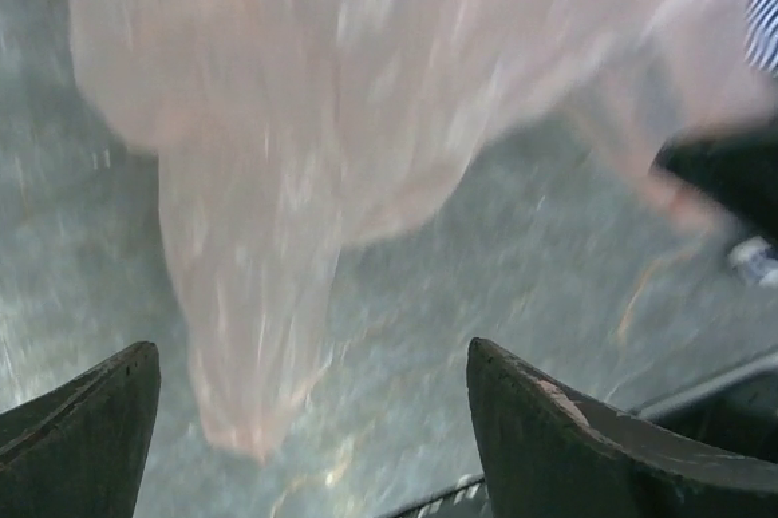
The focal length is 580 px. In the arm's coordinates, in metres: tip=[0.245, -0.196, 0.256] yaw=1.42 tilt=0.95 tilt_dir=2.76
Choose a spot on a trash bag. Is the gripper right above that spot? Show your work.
Trash bag: at (315, 80)
Going straight down, the gripper lands at: (201, 324)
Error right in the image ≈ 0.077 m
Error up in the image ≈ 0.165 m
Image right, in the arm's axes = (cos(yaw), sin(yaw)) = (cos(1.42), sin(1.42)) = (0.150, 0.989)
Image up, in the arm's axes = (-sin(yaw), cos(yaw)) = (-0.989, 0.150)
Move = error right × image right + error up × image up = 0.077 × (0.150, 0.989) + 0.165 × (-0.989, 0.150) = (-0.152, 0.101) m
Goal = tip + move = (0.245, -0.196) + (-0.152, 0.101) = (0.093, -0.095) m
Length of the move = √((-0.152)² + 0.101²) = 0.182 m
Lined up (within 0.02 m)? 0.182 ≥ 0.02, so no
